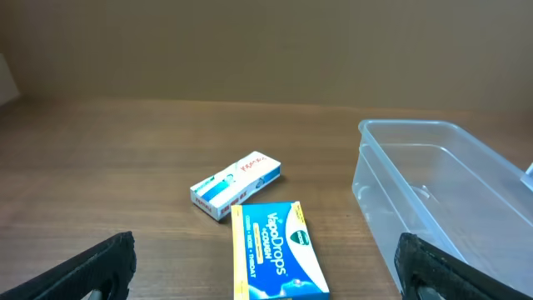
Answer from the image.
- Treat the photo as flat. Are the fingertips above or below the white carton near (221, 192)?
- below
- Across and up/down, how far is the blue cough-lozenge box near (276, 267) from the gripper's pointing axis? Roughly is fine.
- right: 1 cm; down: 13 cm
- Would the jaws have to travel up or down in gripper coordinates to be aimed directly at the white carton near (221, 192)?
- down
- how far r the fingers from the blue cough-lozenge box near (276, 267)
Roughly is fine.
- 16 cm
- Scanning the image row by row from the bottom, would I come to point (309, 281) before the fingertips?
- yes
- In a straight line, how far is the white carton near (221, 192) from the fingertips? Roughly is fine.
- 23 cm
